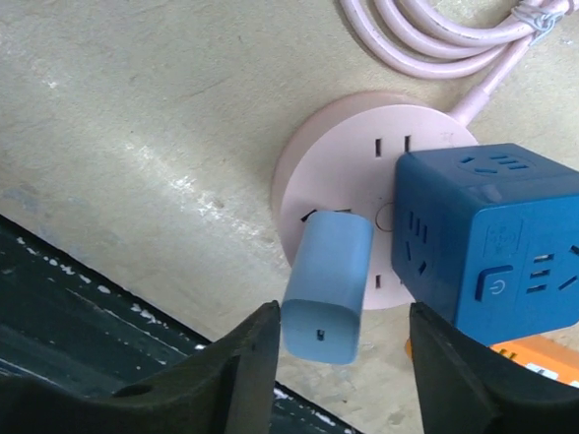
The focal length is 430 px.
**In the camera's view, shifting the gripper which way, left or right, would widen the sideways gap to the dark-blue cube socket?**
Left

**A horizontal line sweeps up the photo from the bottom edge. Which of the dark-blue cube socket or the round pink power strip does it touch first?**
The dark-blue cube socket

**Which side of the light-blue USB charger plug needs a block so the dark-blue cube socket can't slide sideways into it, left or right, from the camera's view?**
Right

